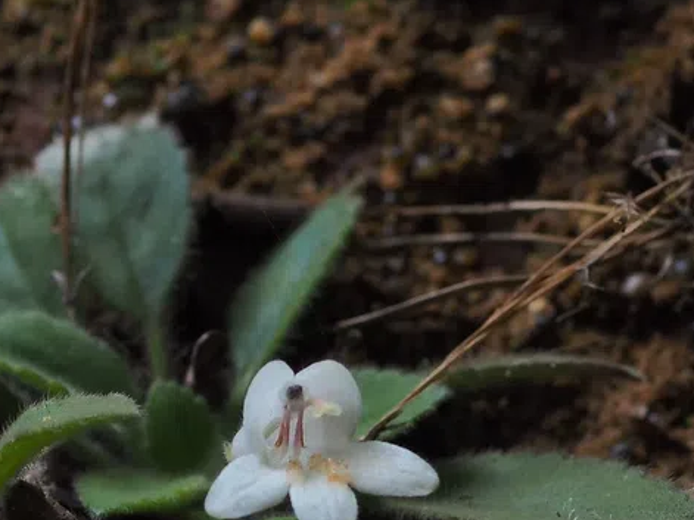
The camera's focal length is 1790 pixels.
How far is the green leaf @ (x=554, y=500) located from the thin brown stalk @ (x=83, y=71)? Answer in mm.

Around 62 mm, point to point.

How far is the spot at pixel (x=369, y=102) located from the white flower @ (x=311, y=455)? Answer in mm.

Around 48 mm, point to point.

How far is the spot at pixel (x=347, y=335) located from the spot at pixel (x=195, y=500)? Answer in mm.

Around 26 mm, point to point.

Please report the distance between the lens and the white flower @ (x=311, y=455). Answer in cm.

The white flower @ (x=311, y=455) sits about 12.5 cm away.

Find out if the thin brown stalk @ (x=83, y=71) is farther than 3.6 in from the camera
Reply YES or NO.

YES.

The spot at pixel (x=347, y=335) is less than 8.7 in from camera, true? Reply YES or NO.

YES.

